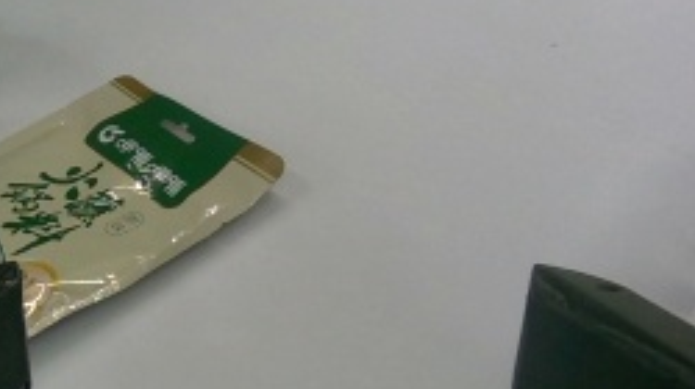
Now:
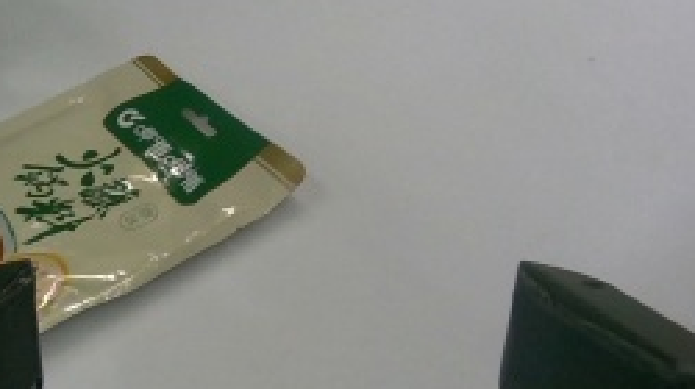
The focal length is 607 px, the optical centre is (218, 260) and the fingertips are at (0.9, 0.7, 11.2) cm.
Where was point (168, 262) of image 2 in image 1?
[155, 262]
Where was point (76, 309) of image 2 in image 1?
[65, 312]
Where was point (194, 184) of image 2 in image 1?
[177, 188]
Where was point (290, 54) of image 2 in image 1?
[262, 62]
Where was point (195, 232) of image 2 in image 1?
[181, 232]
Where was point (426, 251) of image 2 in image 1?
[410, 233]
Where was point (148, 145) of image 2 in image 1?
[130, 156]
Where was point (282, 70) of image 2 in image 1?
[255, 78]
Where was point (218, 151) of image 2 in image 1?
[198, 155]
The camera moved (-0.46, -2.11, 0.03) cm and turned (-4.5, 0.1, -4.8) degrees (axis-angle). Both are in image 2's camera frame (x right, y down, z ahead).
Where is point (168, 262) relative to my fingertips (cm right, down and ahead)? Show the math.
Same point in image 1: (155, 262)
Lens distortion: small
Without the rotation = (155, 262) rotated by (4.5, -0.1, 4.8) degrees = (156, 209)
Shift in y = 209 - 262 = -53 px
Pixels from centre = 209 - 260 = -51 px
Depth = (focal length × move down - pixels from centre × move ahead) / shift = (607 × (-2.11) - (-51) × 0.03) / (-53) = (-1280.77 - (-1.53)) / (-53) = -1279.24 / (-53) = 24.1 cm
Right of the camera = (x - centre x) × depth / focal length = (168 - 218) × 24.1 / 607 = -2.0 cm
Down from the camera = (y - centre y) × depth / focal length = (262 - 260) × 24.1 / 607 = 0.1 cm
From the fingertips = (right, down, depth) - fingertips = (-2.0, 0.1, 24.1) - (0.9, 0.7, 11.2) = (-2.9, -0.6, 12.9) cm
Between the fingers? no
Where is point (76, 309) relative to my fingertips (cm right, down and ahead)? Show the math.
Same point in image 1: (65, 312)
Lens distortion: small
Without the rotation = (65, 312) rotated by (4.5, -0.1, 4.8) degrees = (62, 251)
Shift in y = 251 - 309 = -58 px
Pixels from centre = 251 - 260 = -9 px
Depth = (focal length × move down - pixels from centre × move ahead) / shift = (607 × (-2.11) - (-9) × 0.03) / (-58) = (-1280.77 - (-0.27)) / (-58) = -1280.5 / (-58) = 22.1 cm
Right of the camera = (x - centre x) × depth / focal length = (76 - 218) × 22.1 / 607 = -5.2 cm
Down from the camera = (y - centre y) × depth / focal length = (309 - 260) × 22.1 / 607 = 1.8 cm
From the fingertips = (right, down, depth) - fingertips = (-5.2, 1.8, 22.1) - (0.9, 0.7, 11.2) = (-6.1, 1.1, 10.9) cm
Between the fingers? no
